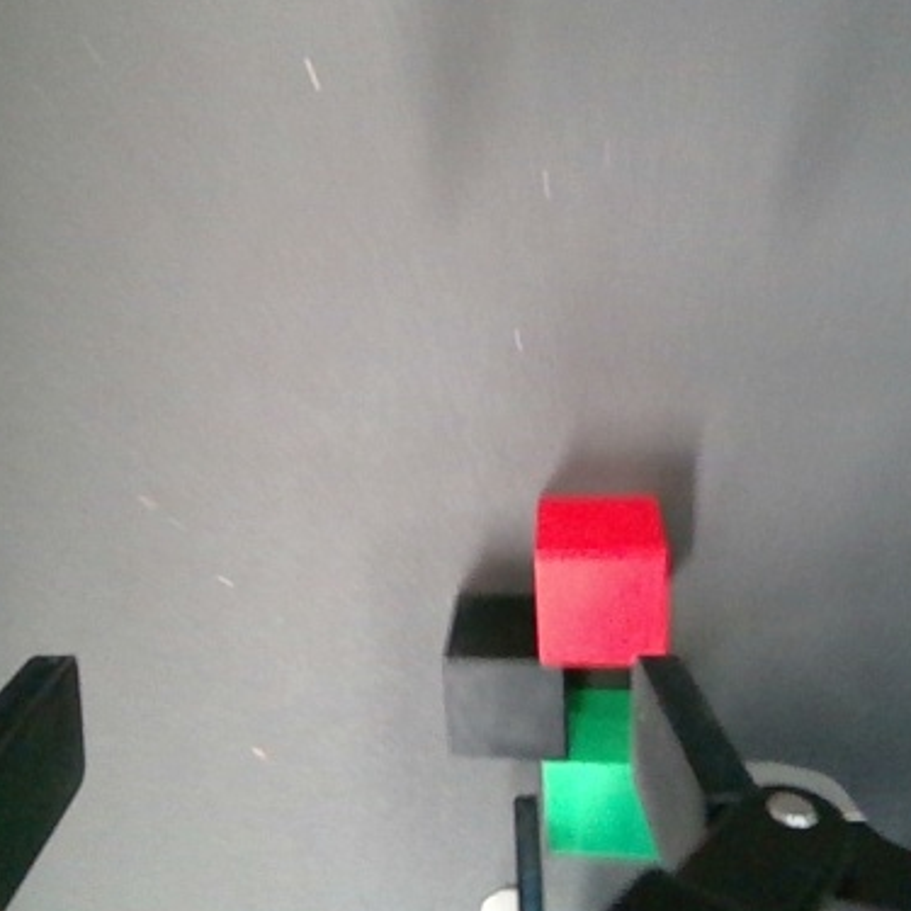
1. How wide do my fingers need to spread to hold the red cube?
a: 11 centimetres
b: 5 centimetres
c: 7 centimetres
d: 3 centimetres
d
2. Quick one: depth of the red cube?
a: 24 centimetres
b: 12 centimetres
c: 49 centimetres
a
